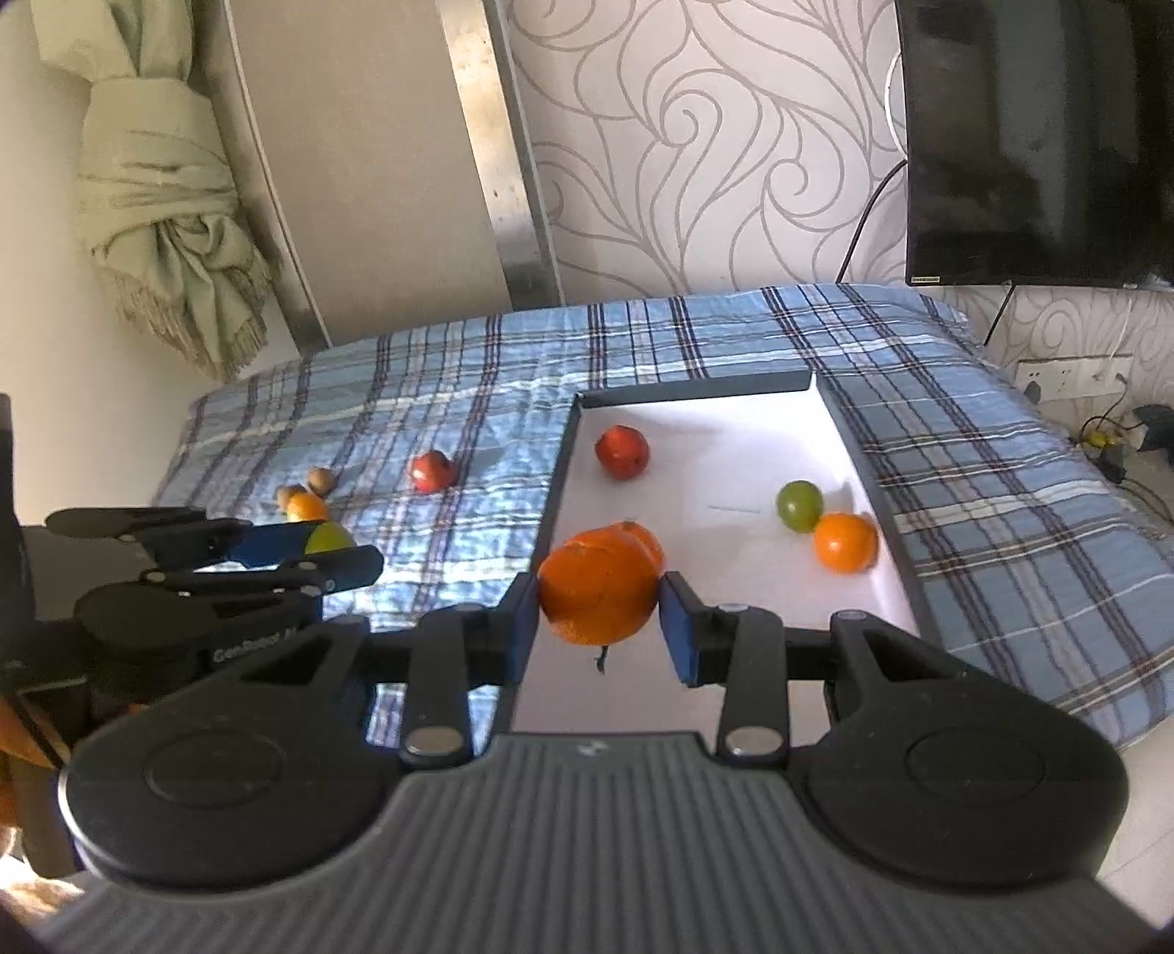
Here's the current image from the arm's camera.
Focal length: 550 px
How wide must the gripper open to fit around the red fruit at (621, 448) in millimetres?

32

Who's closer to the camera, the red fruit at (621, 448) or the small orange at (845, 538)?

small orange

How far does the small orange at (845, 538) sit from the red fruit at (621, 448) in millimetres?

153

